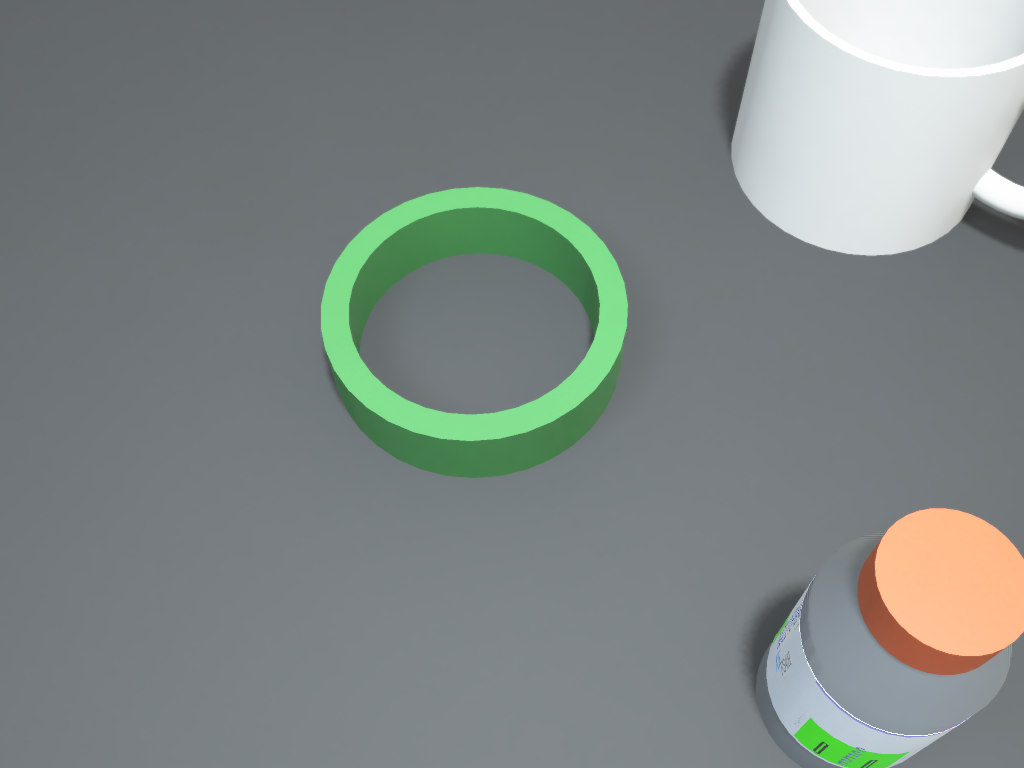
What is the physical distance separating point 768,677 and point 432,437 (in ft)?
0.36

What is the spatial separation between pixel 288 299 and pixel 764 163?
16.4cm

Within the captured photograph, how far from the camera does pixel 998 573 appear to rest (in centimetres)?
20.5

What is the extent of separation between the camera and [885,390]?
0.33 metres

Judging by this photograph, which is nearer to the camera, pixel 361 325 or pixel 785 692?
pixel 785 692

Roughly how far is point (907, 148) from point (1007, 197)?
0.167 feet

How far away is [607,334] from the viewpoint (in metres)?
0.31

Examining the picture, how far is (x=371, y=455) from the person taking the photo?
32.1 centimetres

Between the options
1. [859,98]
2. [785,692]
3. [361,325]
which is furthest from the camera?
[361,325]

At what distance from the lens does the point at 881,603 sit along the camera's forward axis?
0.667 feet

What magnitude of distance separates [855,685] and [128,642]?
0.630 feet

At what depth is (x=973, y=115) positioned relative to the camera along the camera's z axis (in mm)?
302

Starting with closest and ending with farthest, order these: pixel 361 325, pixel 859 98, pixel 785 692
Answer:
pixel 785 692 < pixel 859 98 < pixel 361 325

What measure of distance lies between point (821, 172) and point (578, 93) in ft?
0.35

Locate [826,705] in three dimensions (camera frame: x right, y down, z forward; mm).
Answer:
(70, 71, 234)

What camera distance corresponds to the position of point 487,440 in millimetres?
296

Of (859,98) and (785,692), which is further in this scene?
(859,98)

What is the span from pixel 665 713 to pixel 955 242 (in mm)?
191

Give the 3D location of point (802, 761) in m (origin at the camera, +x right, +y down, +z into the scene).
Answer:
(0.074, 0.096, 0.269)

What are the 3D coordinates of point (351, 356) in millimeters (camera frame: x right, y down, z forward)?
(-47, -8, 310)

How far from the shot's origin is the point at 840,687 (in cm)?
22.2

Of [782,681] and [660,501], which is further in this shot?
[660,501]

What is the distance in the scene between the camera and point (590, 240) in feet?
1.09
